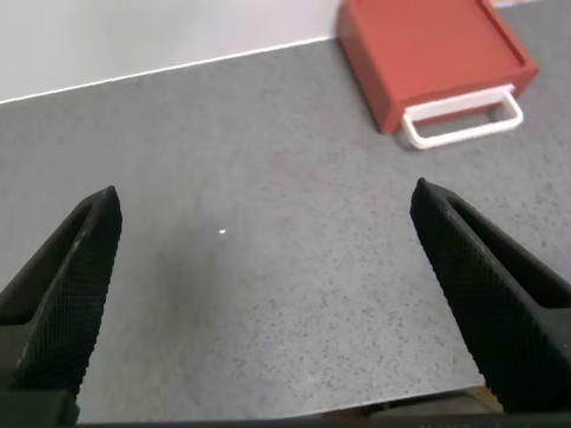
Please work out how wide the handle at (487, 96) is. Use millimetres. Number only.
59
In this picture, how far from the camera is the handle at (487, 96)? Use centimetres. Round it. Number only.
51
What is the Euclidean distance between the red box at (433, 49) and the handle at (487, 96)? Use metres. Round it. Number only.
0.10
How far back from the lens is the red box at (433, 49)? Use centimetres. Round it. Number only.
53
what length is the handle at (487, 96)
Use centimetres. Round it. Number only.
16
